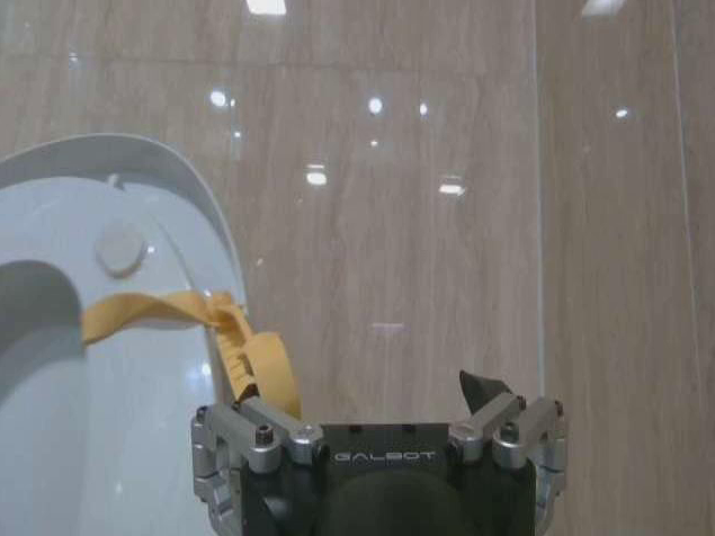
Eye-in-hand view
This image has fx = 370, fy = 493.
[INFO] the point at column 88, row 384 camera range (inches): 8.6
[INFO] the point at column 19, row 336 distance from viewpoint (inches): 10.7
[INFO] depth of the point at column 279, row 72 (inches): 23.0
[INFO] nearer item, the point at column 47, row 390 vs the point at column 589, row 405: point at column 47, row 390
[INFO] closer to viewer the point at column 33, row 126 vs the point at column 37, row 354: point at column 37, row 354
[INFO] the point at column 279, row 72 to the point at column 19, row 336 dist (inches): 17.0
